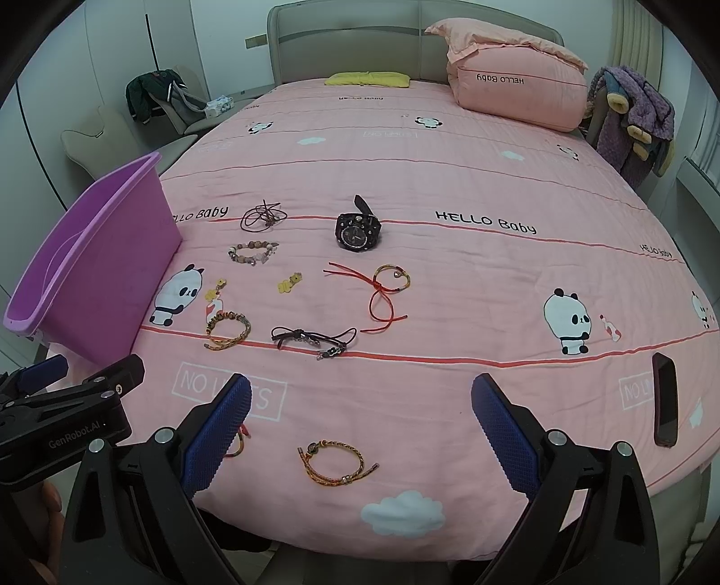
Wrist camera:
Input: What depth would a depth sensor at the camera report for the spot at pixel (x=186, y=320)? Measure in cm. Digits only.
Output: 33.7
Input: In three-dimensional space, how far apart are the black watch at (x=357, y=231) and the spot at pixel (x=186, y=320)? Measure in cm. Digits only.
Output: 27.9
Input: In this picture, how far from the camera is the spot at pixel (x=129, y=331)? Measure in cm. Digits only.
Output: 30.5
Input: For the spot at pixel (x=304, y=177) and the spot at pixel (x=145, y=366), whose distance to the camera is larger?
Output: spot at pixel (x=304, y=177)
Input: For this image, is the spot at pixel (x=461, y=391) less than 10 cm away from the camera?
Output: nope
